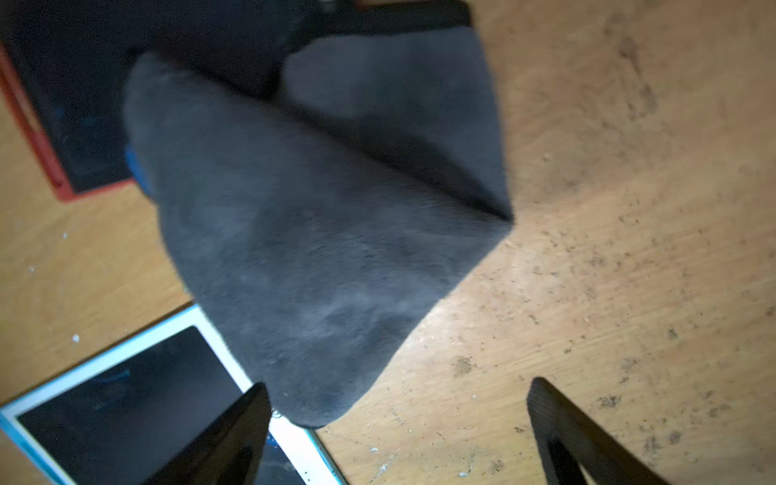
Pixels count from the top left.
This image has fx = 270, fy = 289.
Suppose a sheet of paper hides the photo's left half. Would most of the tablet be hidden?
yes
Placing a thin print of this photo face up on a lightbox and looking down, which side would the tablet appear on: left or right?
left
